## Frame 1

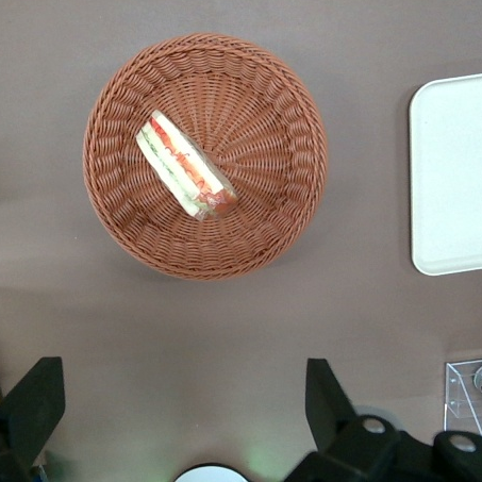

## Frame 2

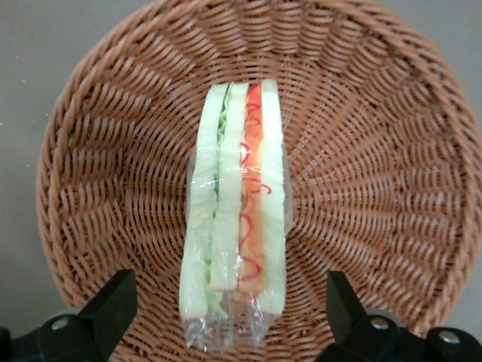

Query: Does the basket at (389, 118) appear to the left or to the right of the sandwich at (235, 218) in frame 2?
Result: right
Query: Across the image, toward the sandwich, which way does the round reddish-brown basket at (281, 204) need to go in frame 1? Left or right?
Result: left
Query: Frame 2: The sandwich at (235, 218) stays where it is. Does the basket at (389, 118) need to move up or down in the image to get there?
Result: down
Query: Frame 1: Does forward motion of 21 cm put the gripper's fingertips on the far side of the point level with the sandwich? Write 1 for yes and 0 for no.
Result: 0
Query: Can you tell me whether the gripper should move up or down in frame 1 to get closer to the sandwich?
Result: up
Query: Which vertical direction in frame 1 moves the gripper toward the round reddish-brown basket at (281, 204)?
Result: up
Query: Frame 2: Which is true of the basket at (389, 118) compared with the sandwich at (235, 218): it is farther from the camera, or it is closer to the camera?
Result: farther
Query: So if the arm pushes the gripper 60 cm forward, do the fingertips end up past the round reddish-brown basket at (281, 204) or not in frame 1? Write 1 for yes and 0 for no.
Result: 1
